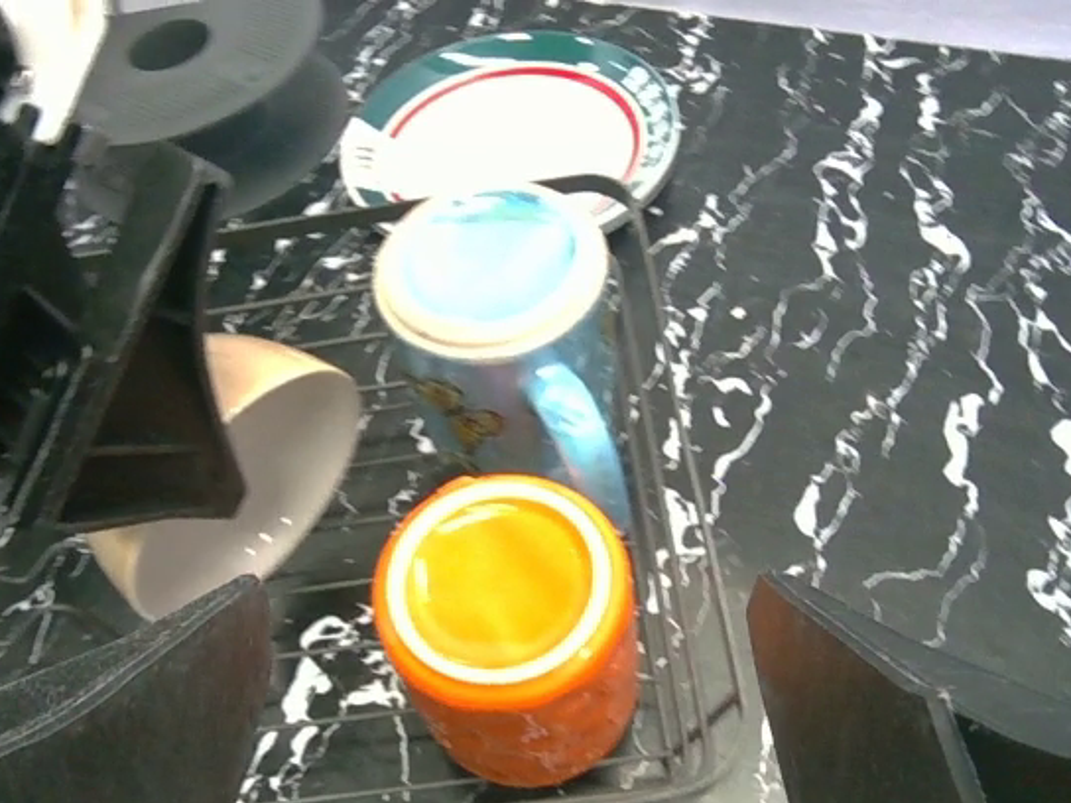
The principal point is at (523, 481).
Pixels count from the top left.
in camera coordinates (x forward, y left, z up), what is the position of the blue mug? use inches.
(11.5, 0.5, 2.6)
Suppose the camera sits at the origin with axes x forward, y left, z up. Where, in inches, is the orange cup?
(10.5, 0.3, -1.3)
